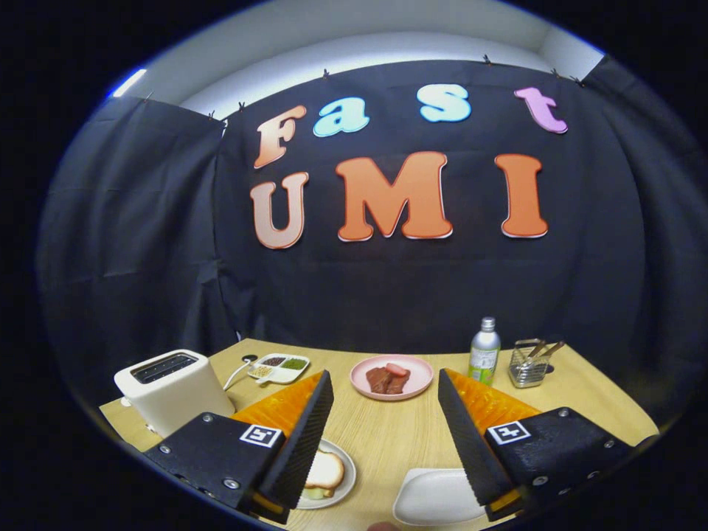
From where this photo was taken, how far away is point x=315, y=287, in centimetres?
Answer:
about 89.6 centimetres
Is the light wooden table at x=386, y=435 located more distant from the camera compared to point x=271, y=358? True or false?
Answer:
false
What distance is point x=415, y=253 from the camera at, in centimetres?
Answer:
about 74.0 centimetres
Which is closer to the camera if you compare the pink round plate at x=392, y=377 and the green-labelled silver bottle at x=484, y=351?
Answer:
the green-labelled silver bottle
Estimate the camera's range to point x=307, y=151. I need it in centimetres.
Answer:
about 88.2 centimetres
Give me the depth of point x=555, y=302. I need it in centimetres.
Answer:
about 57.0 centimetres
